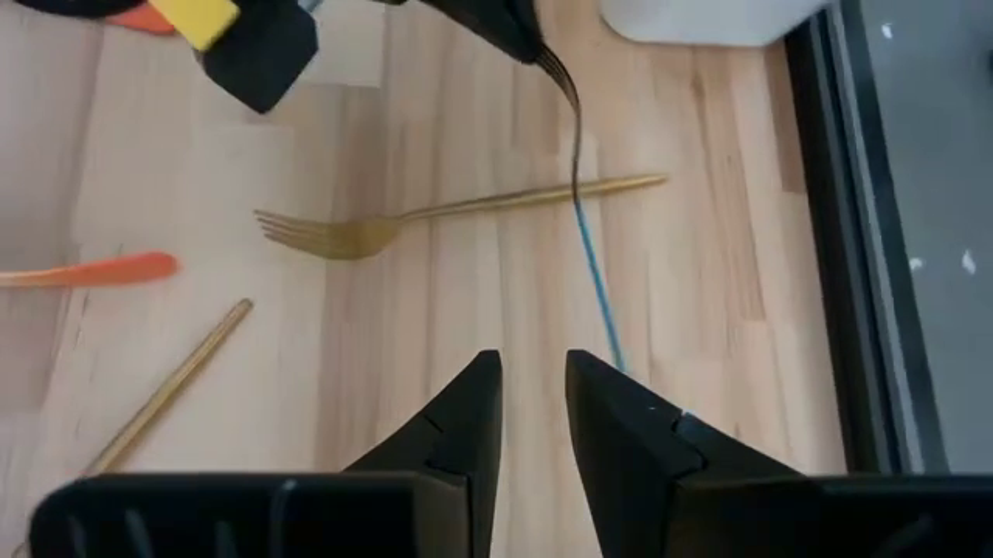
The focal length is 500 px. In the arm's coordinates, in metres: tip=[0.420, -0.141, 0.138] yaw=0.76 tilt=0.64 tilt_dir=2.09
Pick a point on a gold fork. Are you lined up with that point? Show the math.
Gold fork: at (450, 206)
Where the gripper would land if lowered vertically: (464, 394)
Offset right in the picture ≈ -0.009 m
Offset up in the picture ≈ 0.095 m
Picture right, in the arm's axes = (cos(yaw), sin(yaw)) = (cos(0.76), sin(0.76)) = (0.725, 0.689)
Picture up, in the arm's axes = (-sin(yaw), cos(yaw)) = (-0.689, 0.725)
Move = offset right × picture right + offset up × picture up = -0.009 × (0.725, 0.689) + 0.095 × (-0.689, 0.725) = (-0.072, 0.063) m
Target = tip + move = (0.420, -0.141) + (-0.072, 0.063) = (0.348, -0.078) m
Distance to move = √((-0.072)² + 0.063²) = 0.096 m
Lined up (within 0.02 m)? 0.096 ≥ 0.02, so no
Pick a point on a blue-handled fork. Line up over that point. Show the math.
Blue-handled fork: at (595, 279)
Where the gripper would land if lowered vertically: (464, 394)
Offset right in the picture ≈ 0.068 m
Offset up in the picture ≈ 0.060 m
Picture right, in the arm's axes = (cos(yaw), sin(yaw)) = (cos(0.76), sin(0.76)) = (0.725, 0.689)
Picture up, in the arm's axes = (-sin(yaw), cos(yaw)) = (-0.689, 0.725)
Move = offset right × picture right + offset up × picture up = 0.068 × (0.725, 0.689) + 0.060 × (-0.689, 0.725) = (0.008, 0.090) m
Target = tip + move = (0.420, -0.141) + (0.008, 0.090) = (0.428, -0.051) m
Distance to move = √(0.008² + 0.090²) = 0.090 m
Lined up before moving (within 0.02 m)? 0.090 ≥ 0.02, so no
